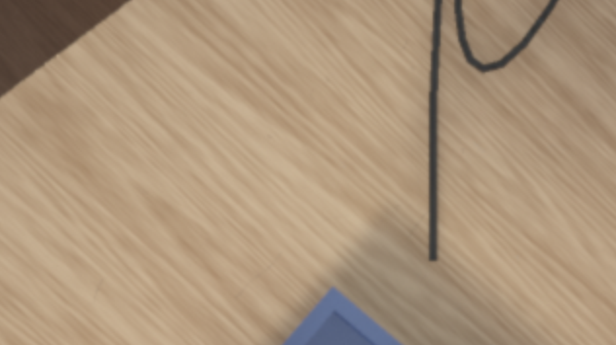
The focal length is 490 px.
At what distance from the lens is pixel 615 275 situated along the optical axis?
0.751 ft

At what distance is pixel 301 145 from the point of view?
0.251 meters

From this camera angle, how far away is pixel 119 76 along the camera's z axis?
26.1cm

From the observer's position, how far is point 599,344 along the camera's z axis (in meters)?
0.219

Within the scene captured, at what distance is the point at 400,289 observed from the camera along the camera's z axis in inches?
9.05

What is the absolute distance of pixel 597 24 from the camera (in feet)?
0.886

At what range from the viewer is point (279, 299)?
230 mm

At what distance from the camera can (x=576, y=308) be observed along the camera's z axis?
0.737ft

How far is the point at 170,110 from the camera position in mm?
257
